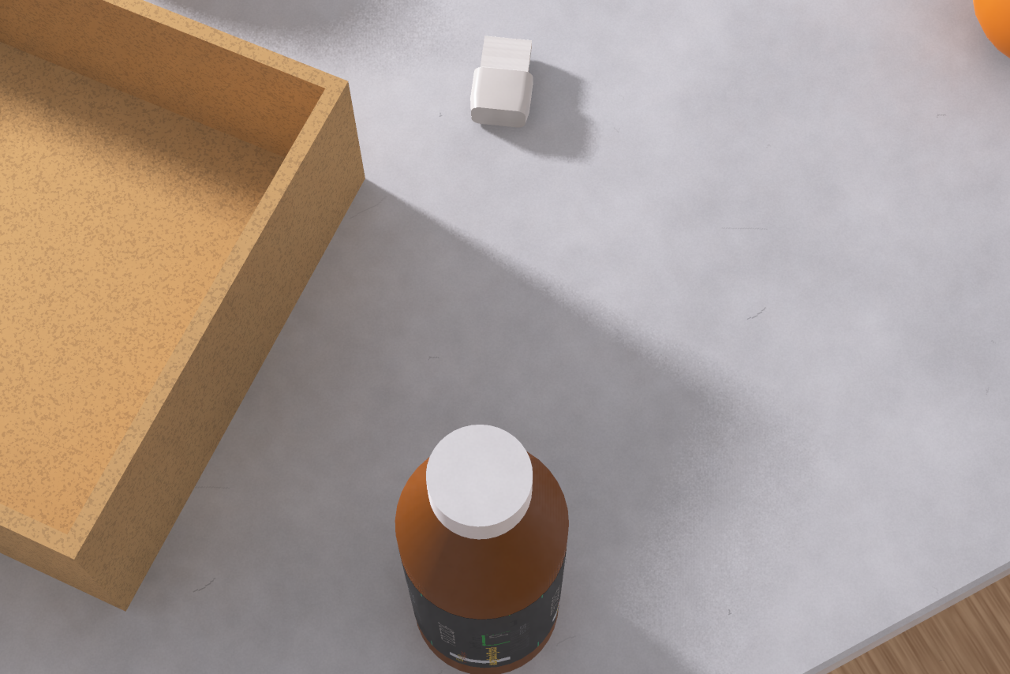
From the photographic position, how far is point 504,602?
47.2cm

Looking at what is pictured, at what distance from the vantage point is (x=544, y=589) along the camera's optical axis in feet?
1.59

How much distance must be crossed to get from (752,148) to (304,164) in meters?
0.20

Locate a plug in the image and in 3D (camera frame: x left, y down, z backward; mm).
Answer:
[503,83], at (1, -106, -652)

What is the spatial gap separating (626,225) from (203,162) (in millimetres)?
177

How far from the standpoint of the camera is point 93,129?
65.7 centimetres

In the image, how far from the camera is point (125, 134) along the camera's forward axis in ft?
2.15

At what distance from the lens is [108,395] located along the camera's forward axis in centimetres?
61.1

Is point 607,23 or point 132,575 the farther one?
point 607,23

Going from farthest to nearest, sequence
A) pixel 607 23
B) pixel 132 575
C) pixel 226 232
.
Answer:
pixel 607 23 → pixel 226 232 → pixel 132 575

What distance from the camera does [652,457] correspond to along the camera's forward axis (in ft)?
1.98

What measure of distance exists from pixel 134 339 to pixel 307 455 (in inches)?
3.34

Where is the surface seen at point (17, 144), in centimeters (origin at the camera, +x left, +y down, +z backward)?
(20.4, -8.0, -65.4)

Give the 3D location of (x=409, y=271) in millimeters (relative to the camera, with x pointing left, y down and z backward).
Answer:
(39, -27, -635)

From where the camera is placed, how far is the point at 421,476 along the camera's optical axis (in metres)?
0.47

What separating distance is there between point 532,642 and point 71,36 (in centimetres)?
30.9

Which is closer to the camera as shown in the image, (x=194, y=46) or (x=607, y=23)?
(x=194, y=46)

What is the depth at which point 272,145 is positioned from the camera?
2.121ft
